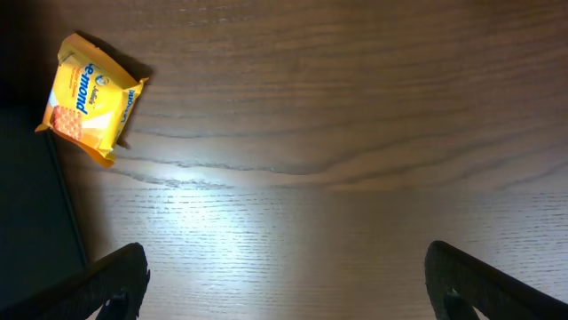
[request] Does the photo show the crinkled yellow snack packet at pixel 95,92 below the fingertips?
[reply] no
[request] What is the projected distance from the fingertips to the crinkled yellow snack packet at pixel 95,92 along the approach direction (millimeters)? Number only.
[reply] 130
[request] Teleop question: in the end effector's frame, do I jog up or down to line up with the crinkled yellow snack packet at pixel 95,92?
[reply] up
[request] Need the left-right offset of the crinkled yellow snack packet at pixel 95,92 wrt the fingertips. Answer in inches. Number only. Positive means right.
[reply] -5.2
